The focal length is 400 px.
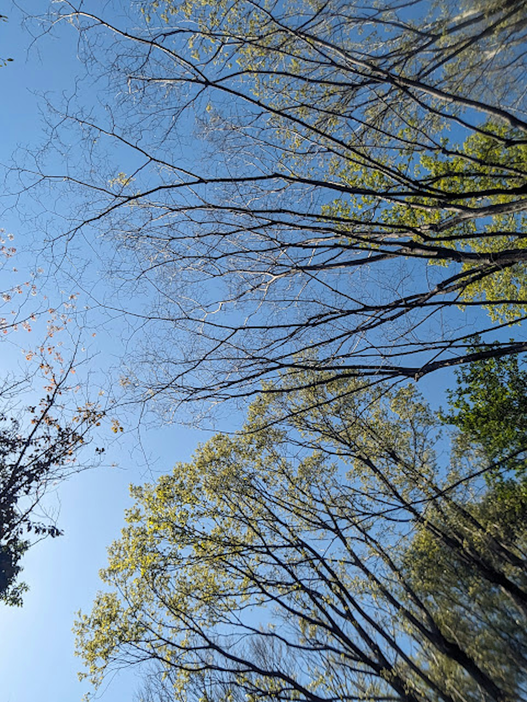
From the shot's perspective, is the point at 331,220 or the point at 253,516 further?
the point at 253,516

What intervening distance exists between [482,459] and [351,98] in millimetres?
9286

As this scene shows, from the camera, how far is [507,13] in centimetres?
421

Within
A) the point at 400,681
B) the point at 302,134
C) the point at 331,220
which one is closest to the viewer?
the point at 331,220

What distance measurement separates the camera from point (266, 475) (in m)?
10.7

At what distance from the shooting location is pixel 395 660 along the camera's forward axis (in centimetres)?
910

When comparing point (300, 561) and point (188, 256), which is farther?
point (300, 561)

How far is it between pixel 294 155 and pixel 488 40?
2.59m

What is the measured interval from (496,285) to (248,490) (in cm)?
809

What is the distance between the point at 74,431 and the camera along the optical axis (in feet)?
27.1

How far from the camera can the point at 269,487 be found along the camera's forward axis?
10633 mm

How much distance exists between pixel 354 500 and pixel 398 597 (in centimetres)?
258

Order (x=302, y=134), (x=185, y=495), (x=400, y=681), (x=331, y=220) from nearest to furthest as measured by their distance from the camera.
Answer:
(x=331, y=220) < (x=302, y=134) < (x=400, y=681) < (x=185, y=495)

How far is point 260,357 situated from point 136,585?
8516 millimetres

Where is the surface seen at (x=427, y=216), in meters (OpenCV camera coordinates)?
(2.63, -2.17, 6.43)

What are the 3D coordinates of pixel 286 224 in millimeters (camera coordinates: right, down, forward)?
(201, -1094, 3451)

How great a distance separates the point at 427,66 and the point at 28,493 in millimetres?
9111

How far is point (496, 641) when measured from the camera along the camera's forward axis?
1020 centimetres

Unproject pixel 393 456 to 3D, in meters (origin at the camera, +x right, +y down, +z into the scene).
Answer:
(3.34, 2.72, 10.27)

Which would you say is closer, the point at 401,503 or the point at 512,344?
the point at 512,344

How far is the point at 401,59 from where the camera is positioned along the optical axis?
4.76 m

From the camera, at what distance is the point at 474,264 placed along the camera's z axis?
3926 mm

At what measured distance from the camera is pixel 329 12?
425 cm
